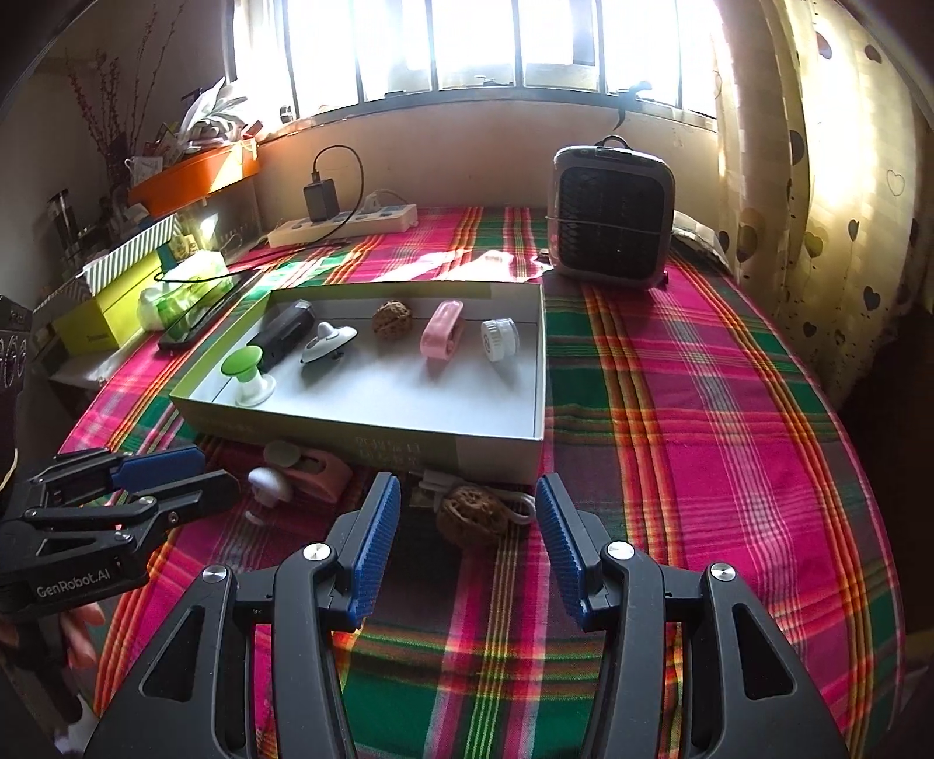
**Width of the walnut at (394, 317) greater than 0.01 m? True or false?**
true

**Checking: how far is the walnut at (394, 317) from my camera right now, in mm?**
251 mm

